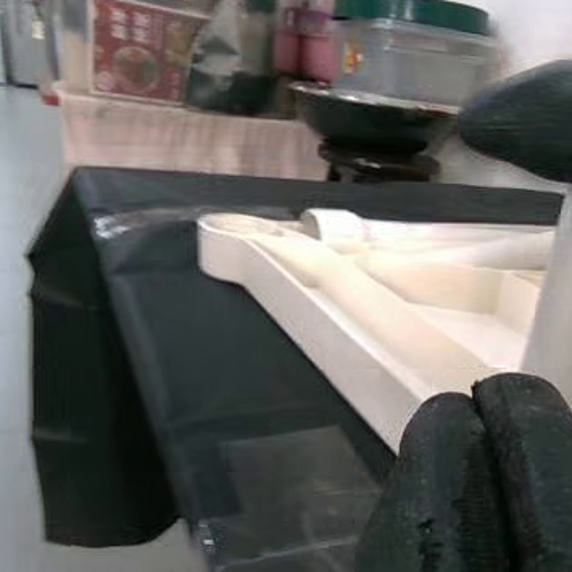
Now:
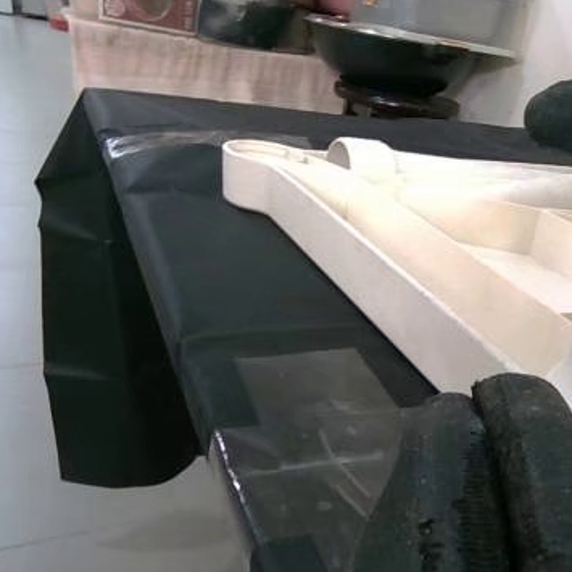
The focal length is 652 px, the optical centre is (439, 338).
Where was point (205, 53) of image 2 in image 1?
[192, 122]
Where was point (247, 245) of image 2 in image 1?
[231, 324]
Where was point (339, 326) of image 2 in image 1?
[313, 405]
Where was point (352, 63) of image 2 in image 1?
[334, 128]
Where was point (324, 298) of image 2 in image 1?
[306, 376]
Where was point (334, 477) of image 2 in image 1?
[315, 564]
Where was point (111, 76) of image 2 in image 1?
[101, 146]
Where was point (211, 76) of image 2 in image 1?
[198, 143]
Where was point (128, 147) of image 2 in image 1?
[116, 226]
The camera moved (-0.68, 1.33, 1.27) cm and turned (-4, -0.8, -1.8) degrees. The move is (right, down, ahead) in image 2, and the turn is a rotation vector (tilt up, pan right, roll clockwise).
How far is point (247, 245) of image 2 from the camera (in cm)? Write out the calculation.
In image 1: (231, 324)
Lens distortion: small
With the camera's turn undone = (231, 324) rotated by (4, 0.8, 1.8) degrees = (241, 272)
Shift in y = 272 - 245 = 27 px
Pixels from centre = 272 - 338 = -66 px
Depth = (focal length · move down - pixels from centre · move ahead) / shift = (652 · 1.33 - (-66) · 1.27) / 27 = (867.16 - (-83.82)) / 27 = 950.98 / 27 = 35.2 cm
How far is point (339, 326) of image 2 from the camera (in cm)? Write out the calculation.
In image 1: (313, 405)
Lens distortion: small
With the camera's turn undone = (313, 405) rotated by (4, 0.8, 1.8) degrees = (322, 355)
Shift in y = 355 - 326 = 29 px
Pixels from centre = 355 - 338 = 17 px
Depth = (focal length · move down - pixels from centre · move ahead) / shift = (652 · 1.33 - 17 · 1.27) / 29 = (867.16 - 21.59) / 29 = 845.57 / 29 = 29.2 cm
